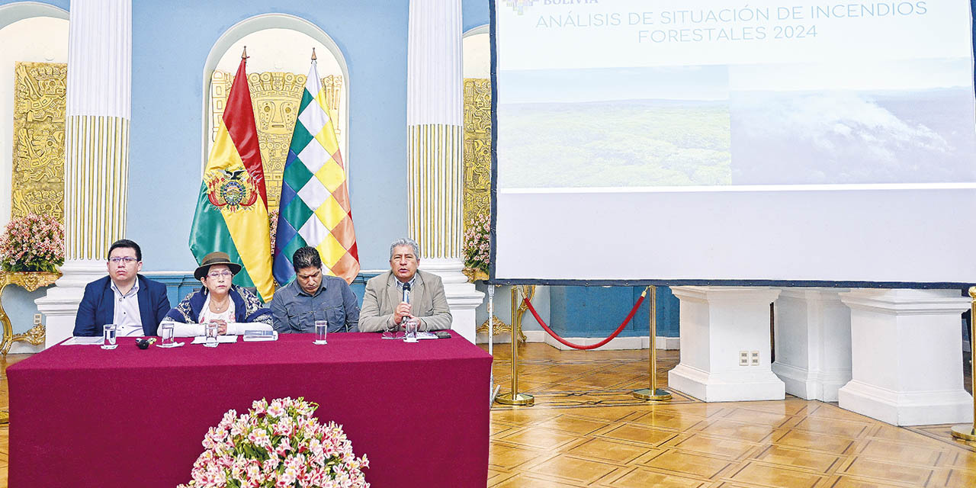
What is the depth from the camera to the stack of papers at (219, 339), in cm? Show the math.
Edge pixels: (193, 340), (237, 339)
Physical size across the line of sight: about 17.1 cm
Apparent size = sqrt((237 - 193)^2 + (340 - 339)^2) = 44 px
Focal length: about 730 px
Distance from the camera = focal length * physical size / apparent size = 730 * 17.1 / 44 = 283.7 cm
